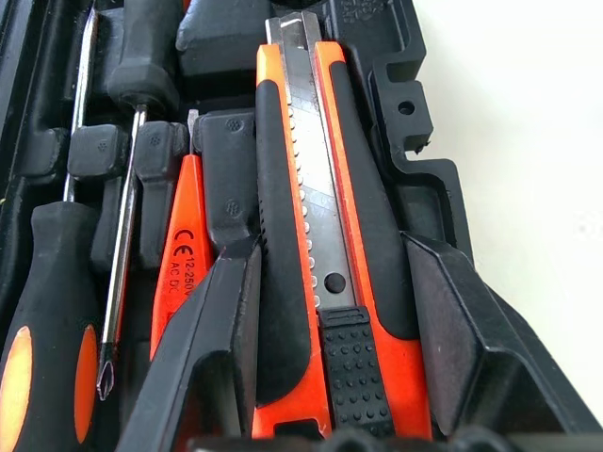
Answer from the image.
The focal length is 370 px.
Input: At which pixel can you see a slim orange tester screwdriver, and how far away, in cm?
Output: (185, 247), 10.7 centimeters
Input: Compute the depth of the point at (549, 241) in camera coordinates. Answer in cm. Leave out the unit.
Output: 11.9
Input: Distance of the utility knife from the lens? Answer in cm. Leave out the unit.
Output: 10.6
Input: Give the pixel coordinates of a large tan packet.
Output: Not in view
